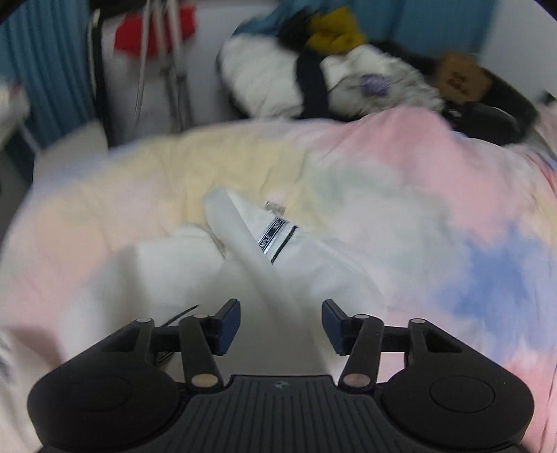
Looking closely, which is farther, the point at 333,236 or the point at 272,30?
the point at 272,30

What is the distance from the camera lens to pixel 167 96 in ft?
3.76

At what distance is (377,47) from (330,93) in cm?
47.9

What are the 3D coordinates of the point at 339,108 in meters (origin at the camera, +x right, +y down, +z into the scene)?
(0.209, -0.491, 0.848)

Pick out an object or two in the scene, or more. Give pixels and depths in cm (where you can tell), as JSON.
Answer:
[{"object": "pastel duvet", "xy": [434, 194], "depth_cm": 38.6}, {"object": "white garment", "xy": [278, 251]}]

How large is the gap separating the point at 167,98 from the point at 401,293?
1437mm

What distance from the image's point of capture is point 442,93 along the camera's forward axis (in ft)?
3.77

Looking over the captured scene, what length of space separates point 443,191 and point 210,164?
16.06 inches

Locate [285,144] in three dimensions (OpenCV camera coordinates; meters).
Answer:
(0.006, -0.176, 0.441)

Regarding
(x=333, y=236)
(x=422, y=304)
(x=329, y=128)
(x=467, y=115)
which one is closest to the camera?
(x=422, y=304)

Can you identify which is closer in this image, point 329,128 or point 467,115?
point 329,128

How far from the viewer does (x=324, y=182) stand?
0.40 meters

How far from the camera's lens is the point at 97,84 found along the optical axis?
67.0 cm

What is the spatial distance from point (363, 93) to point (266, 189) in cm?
74.6

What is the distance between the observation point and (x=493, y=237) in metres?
0.36

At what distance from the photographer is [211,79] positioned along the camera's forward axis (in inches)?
47.52

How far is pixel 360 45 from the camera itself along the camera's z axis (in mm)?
782

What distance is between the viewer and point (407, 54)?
43.86 inches
